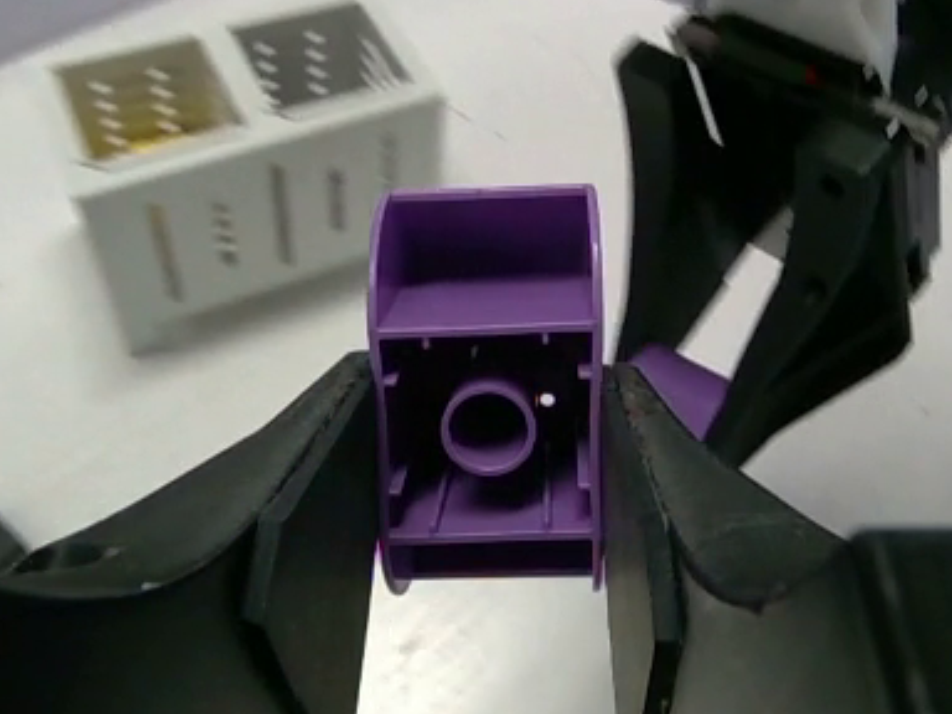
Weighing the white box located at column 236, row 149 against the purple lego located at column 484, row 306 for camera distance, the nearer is the purple lego.
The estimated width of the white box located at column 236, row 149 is 0.184 meters.
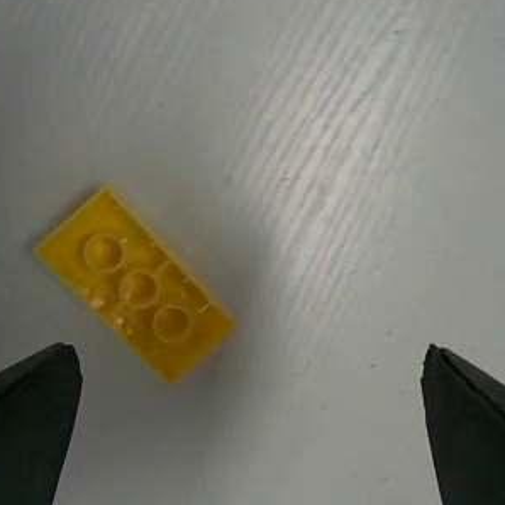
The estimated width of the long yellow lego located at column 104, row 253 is 0.031 meters.
